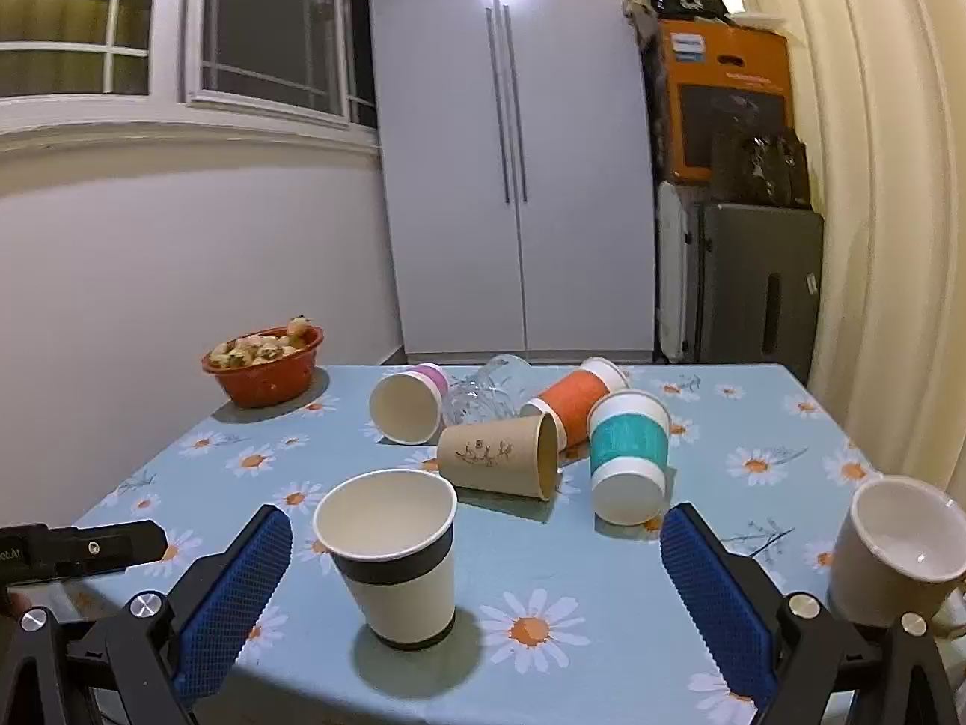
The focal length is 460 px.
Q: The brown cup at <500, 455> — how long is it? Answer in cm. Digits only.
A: 10.1
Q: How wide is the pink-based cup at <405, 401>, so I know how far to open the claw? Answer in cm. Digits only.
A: 7.4
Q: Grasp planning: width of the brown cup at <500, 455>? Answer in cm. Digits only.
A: 5.6
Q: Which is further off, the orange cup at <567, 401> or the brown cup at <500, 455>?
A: orange cup
